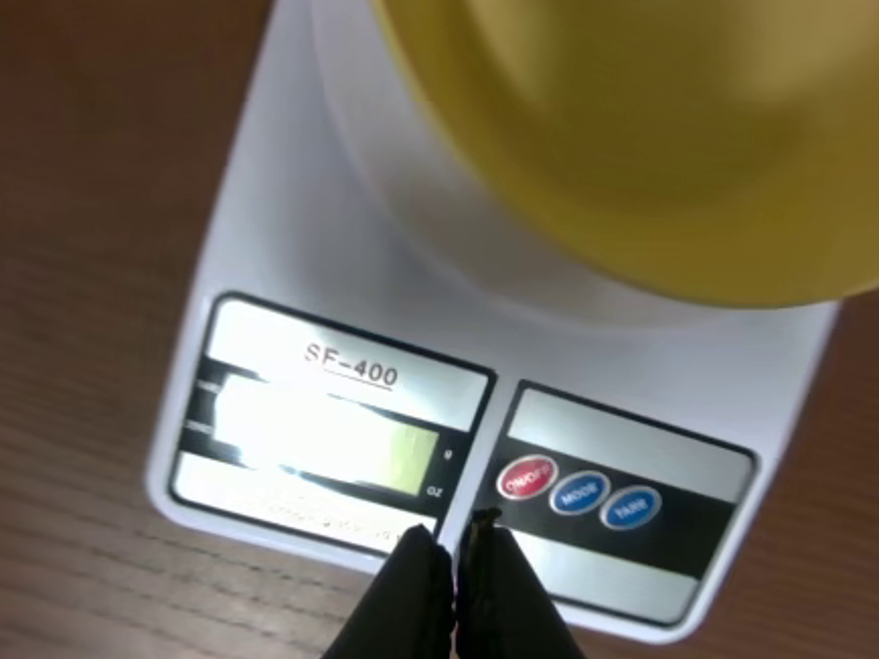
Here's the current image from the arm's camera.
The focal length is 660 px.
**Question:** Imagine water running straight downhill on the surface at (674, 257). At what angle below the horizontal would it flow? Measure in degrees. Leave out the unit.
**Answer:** 70

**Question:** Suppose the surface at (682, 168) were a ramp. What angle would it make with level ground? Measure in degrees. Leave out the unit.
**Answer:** 15

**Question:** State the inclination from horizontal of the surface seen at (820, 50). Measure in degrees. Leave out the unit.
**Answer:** 26

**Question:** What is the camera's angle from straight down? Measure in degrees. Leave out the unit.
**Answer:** 8

